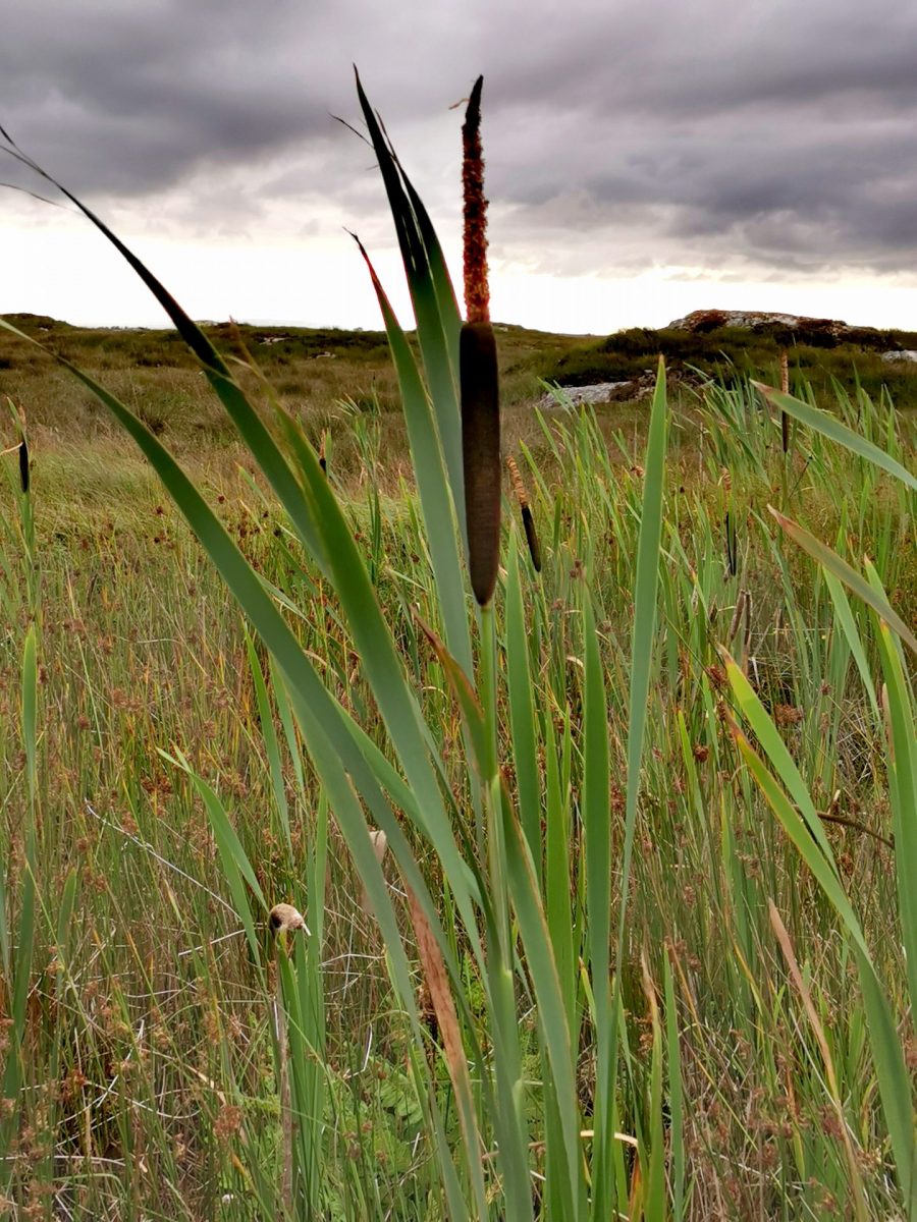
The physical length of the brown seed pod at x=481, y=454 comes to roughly 0.160 metres.
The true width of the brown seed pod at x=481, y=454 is 0.020 metres.
